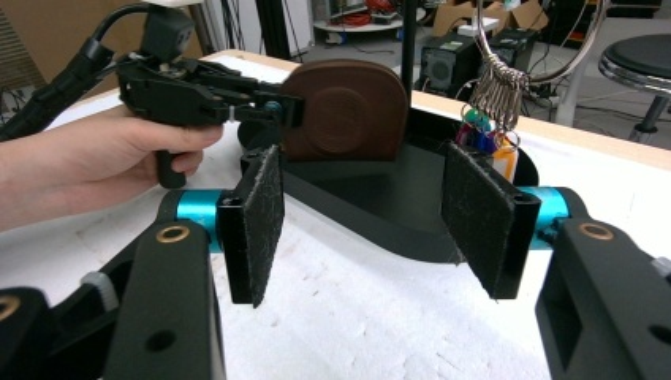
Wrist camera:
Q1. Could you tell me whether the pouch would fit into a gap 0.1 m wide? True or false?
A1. true

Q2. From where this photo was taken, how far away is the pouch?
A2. 0.28 m

